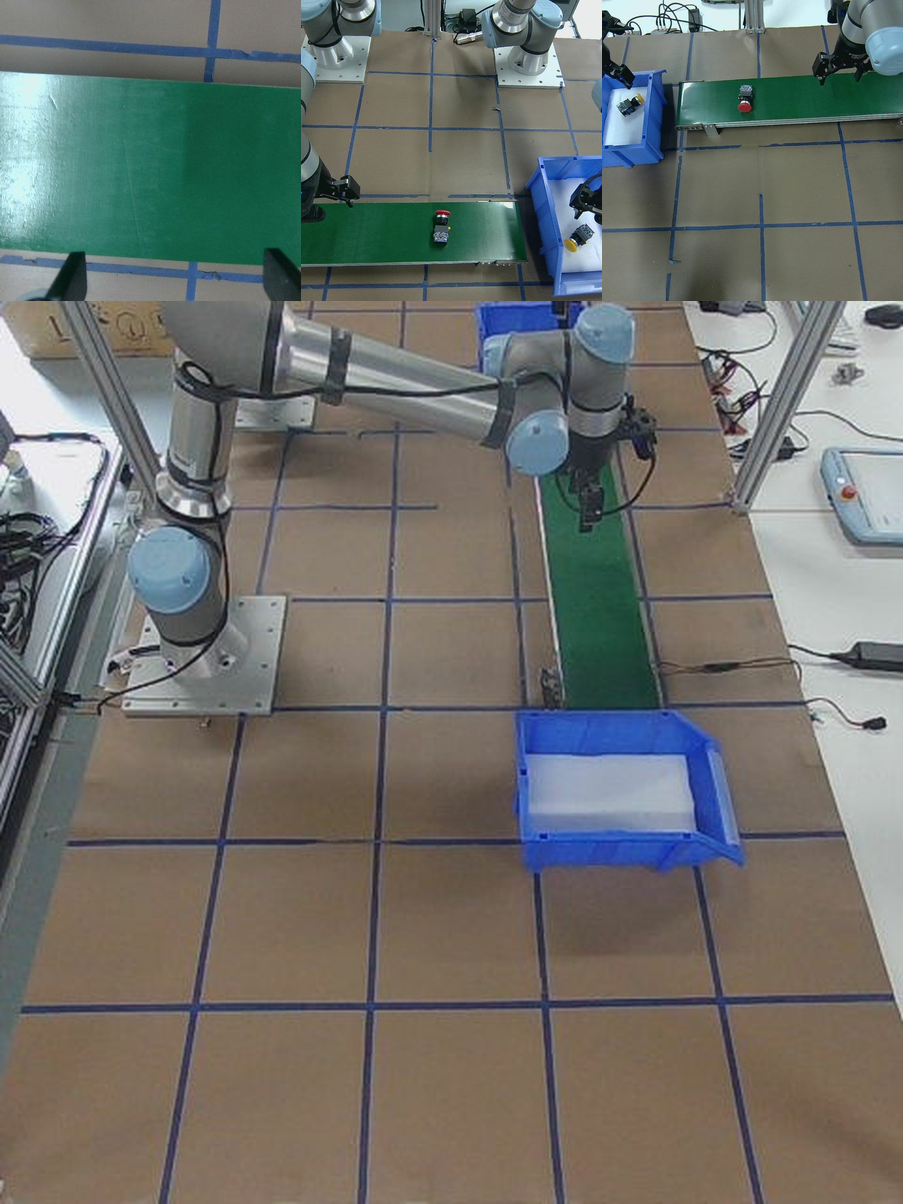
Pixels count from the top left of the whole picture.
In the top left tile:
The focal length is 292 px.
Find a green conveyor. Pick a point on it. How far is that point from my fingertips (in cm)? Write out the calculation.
Where the fingertips would meet: at (172, 255), depth ≈ 16.0 cm
Green conveyor: at (169, 164), depth ≈ 24.6 cm
Forward = object depth - fingertip depth = 24.6 - 16.0 = 8.6 cm
Right of the fingertips ≈ 0.3 cm
Down from the fingertips ≈ -4.6 cm
Total distance = √(forward² + right² + down²) = √(8.6² + 0.3² + (-4.6)²) = 9.8 cm
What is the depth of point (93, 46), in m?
0.306
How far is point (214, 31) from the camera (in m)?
0.301
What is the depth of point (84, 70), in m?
0.309
